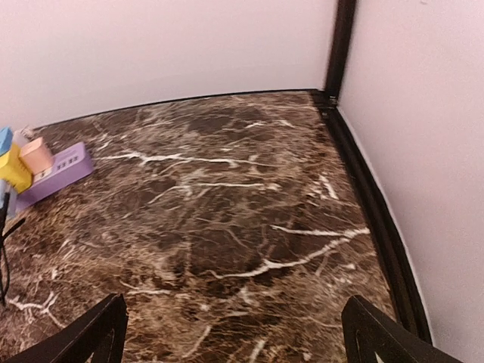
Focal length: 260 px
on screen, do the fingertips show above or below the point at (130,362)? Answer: In the 2D image, the fingertips are above the point at (130,362).
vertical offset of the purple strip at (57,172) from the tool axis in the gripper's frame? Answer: It's 0.040 m down.
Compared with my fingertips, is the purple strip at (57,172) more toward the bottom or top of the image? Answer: The purple strip at (57,172) is closer to the top edge than the fingertips.
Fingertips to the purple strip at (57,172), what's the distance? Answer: 0.357 m away.
